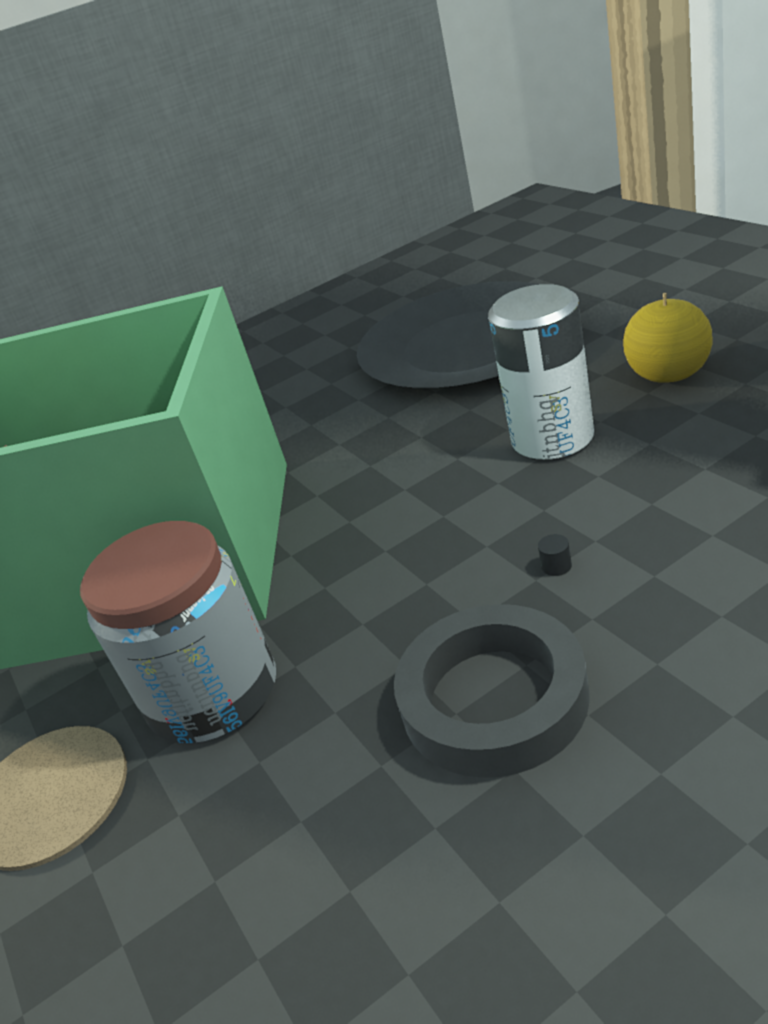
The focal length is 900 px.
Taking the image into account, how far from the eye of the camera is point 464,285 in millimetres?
1021

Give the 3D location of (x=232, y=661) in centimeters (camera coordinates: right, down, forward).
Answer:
(-9.0, 8.8, 53.4)

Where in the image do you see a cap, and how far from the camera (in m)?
(555, 555), 0.592 m

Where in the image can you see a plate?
(436, 338)

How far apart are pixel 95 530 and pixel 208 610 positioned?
12.7 centimetres

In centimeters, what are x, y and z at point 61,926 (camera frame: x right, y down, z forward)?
(-17.0, 21.9, 47.7)

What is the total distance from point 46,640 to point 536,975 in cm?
41.2

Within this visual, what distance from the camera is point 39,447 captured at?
552 mm

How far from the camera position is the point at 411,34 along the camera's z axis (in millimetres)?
1249

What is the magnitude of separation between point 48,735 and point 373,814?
0.24 meters

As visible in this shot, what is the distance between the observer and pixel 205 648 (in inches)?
20.34

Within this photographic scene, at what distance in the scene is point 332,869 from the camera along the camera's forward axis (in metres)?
0.47

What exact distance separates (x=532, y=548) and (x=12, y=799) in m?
0.37

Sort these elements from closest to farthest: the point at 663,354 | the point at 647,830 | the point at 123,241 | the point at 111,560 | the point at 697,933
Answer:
the point at 697,933
the point at 647,830
the point at 111,560
the point at 663,354
the point at 123,241

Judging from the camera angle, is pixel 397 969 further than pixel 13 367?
No

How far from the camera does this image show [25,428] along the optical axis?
0.76 m

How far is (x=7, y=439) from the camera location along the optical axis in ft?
2.52

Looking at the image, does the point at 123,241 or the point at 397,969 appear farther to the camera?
the point at 123,241

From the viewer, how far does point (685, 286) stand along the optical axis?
0.89 meters
